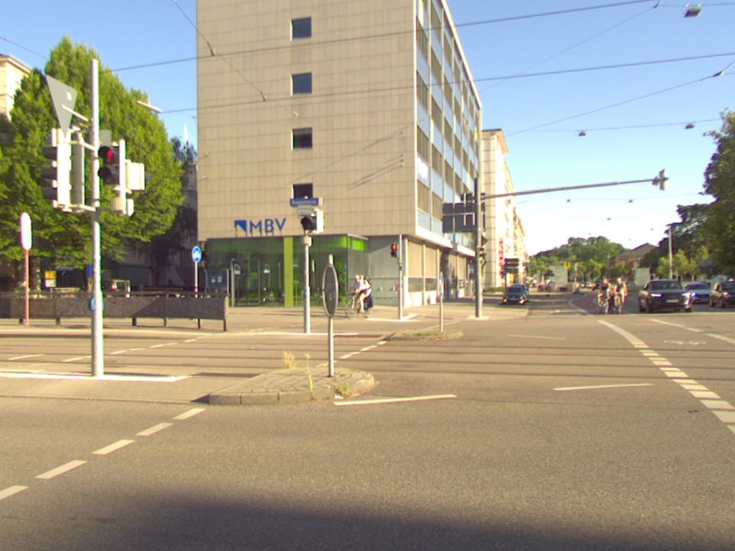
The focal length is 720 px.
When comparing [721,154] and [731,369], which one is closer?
[731,369]

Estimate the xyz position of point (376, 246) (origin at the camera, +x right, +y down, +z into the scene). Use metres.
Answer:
(0.45, -1.66, 42.62)

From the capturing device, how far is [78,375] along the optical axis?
10334 mm

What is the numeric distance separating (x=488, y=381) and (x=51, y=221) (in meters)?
33.1

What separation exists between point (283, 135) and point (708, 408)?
38.3 metres

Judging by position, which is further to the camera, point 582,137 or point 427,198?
point 427,198

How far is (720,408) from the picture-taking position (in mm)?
7669

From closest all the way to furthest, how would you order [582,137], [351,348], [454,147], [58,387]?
[58,387] < [351,348] < [582,137] < [454,147]

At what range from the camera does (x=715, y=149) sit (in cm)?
7546

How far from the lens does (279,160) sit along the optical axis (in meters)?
43.8

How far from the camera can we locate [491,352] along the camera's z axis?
14.4 m

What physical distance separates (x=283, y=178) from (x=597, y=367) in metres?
34.1

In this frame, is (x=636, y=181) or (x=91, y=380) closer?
(x=91, y=380)

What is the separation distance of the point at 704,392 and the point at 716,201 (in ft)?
259

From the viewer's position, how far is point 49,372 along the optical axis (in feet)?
34.9

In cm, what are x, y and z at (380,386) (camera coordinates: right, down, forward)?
(15, 135, 897)

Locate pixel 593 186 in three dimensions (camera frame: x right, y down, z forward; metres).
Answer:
(9.92, -3.85, 33.04)

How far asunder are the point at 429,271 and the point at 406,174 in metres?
12.5

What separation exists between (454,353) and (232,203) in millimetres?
32377

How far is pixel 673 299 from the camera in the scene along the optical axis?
3615 centimetres

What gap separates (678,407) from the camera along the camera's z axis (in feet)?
25.6

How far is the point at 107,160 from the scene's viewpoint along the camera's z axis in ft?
31.1

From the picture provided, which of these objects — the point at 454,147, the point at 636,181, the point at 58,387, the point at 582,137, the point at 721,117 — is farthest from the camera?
the point at 721,117
